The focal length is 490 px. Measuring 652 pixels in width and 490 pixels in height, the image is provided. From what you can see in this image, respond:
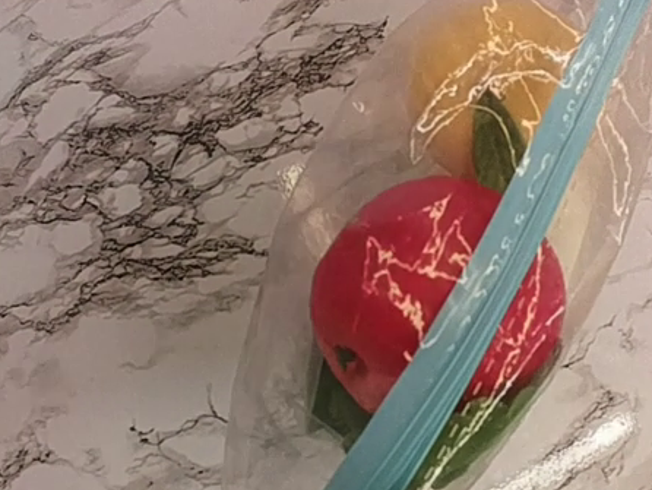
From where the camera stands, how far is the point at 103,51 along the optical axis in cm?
33.9

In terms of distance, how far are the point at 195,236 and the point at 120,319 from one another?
7.0 cm

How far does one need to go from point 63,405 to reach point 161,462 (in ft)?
0.245

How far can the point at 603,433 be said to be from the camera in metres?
0.266

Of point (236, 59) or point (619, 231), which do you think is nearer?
point (619, 231)

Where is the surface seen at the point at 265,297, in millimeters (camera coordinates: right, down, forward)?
(-36, 31, 289)

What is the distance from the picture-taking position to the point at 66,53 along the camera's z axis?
13.37 inches

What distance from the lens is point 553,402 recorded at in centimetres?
27.2

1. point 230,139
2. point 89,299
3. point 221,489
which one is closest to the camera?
point 221,489

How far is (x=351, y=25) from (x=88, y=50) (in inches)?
8.02

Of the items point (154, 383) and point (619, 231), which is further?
point (619, 231)

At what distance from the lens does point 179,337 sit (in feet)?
0.927

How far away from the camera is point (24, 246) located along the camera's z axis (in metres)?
0.297

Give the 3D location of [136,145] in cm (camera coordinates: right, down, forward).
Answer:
(-12.8, -6.9, 31.6)

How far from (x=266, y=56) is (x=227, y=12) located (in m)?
0.056

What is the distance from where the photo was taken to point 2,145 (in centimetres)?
31.9

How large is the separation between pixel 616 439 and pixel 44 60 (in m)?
0.504

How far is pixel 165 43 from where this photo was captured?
0.339 m

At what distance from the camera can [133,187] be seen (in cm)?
30.8

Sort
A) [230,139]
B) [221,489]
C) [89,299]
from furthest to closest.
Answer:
[230,139]
[89,299]
[221,489]

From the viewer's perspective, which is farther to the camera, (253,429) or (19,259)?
(19,259)

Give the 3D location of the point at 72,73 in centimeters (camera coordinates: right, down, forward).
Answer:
(-19.4, -13.6, 33.4)

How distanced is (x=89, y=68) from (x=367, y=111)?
0.700 ft
